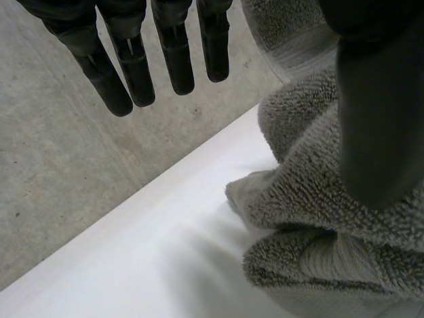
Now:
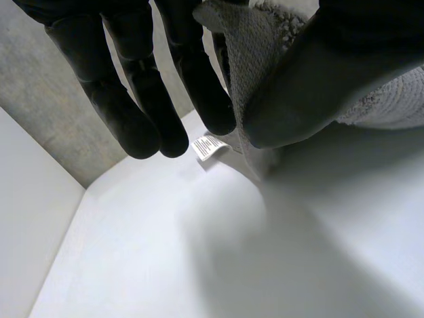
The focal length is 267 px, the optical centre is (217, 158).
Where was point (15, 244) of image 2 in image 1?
out of view
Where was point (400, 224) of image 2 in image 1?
out of view
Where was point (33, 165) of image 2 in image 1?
out of view
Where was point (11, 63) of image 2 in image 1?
out of view
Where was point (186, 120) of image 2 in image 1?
[22, 283]
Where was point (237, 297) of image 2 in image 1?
out of view
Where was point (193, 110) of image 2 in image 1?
[41, 262]
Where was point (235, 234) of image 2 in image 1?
out of view
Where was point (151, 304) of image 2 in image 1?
out of view
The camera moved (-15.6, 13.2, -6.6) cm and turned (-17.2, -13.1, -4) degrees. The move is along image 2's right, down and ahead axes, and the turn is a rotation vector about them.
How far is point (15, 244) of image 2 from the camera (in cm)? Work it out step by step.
Match in image 1: out of view, so can't triangulate
Estimated depth ≈ 37.6 cm
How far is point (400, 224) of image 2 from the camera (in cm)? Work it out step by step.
Match in image 1: out of view, so can't triangulate
Estimated depth ≈ 15.6 cm
